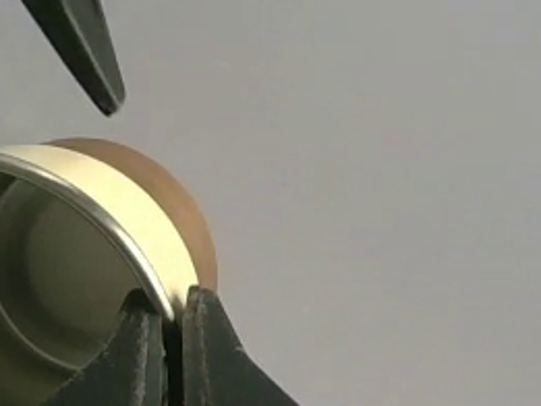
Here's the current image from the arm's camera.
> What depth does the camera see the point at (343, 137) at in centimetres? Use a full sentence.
In camera coordinates, the point at (343, 137) has a depth of 62.5 cm.
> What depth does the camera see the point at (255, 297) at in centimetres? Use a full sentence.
In camera coordinates, the point at (255, 297) has a depth of 67.2 cm.
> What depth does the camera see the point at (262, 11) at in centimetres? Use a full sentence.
In camera coordinates, the point at (262, 11) has a depth of 61.9 cm.
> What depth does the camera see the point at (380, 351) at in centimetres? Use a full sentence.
In camera coordinates, the point at (380, 351) has a depth of 65.5 cm.
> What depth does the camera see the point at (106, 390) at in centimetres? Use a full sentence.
In camera coordinates, the point at (106, 390) has a depth of 9.4 cm.
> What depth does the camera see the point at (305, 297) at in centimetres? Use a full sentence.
In camera coordinates, the point at (305, 297) has a depth of 66.1 cm.
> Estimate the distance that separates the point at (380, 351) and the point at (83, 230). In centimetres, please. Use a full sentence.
From the point at (380, 351) to the point at (83, 230) it is 50.6 cm.
